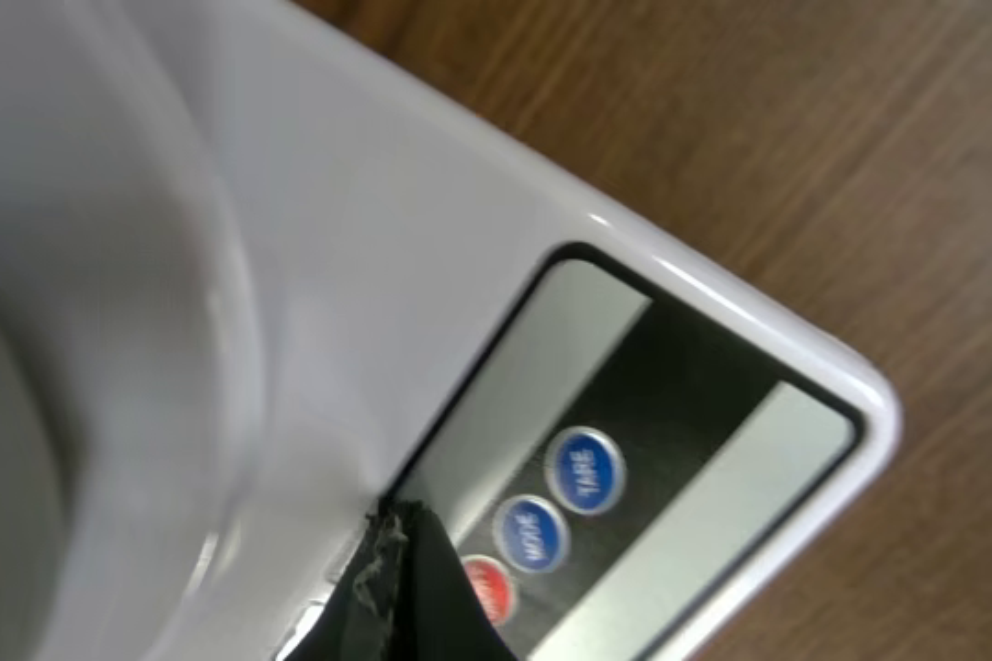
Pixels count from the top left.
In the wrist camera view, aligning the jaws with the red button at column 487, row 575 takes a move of 1.2 cm to the right and 0.7 cm down.
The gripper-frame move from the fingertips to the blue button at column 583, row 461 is 2.6 cm to the right, 1.5 cm up and 0.1 cm forward.
